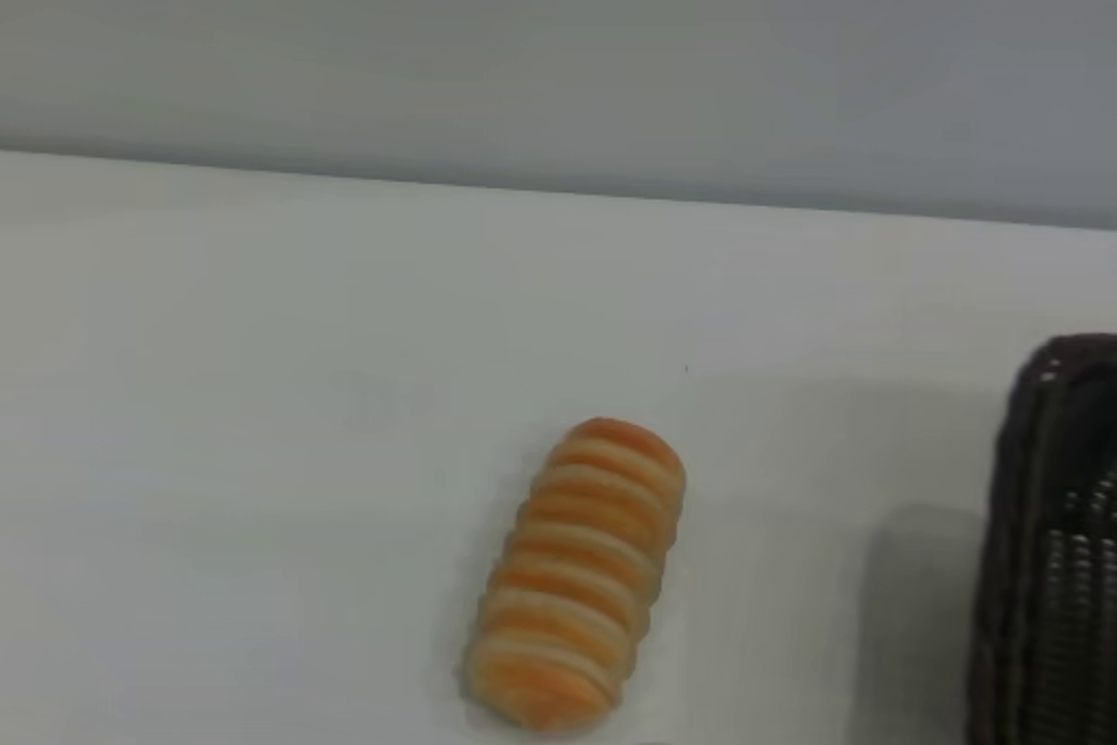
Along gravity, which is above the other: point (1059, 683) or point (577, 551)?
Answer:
Point (577, 551)
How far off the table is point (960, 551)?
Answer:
Roughly 0 millimeters
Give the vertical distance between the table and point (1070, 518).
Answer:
Roughly 63 millimeters
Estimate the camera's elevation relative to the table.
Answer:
Roughly 465 millimeters
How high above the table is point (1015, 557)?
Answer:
Roughly 68 millimeters
